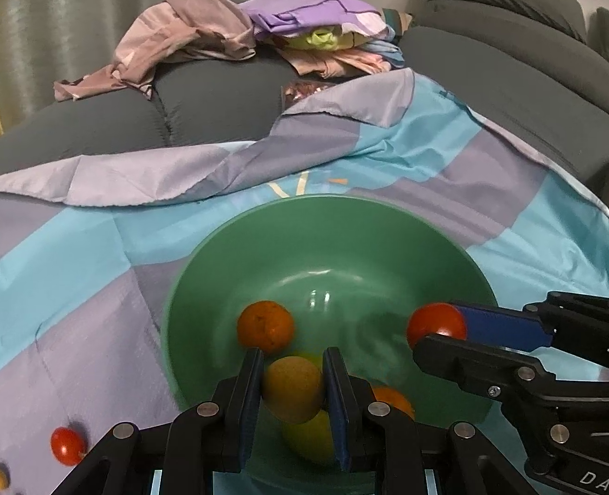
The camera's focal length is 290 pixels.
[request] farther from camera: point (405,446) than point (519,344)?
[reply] No
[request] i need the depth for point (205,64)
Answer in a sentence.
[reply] Seen from the camera, point (205,64) lies at a depth of 417 mm.
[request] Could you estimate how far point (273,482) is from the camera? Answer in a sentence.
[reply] The distance between the lens and point (273,482) is 84 mm.
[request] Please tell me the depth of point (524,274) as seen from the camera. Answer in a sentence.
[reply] The camera sees point (524,274) at a depth of 284 mm.
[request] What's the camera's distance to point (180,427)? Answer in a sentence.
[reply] Point (180,427) sits 60 mm from the camera.
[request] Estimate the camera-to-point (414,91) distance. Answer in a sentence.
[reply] The depth of point (414,91) is 485 mm.
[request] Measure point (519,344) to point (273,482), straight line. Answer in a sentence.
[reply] The distance separating point (519,344) and point (273,482) is roughly 124 mm.
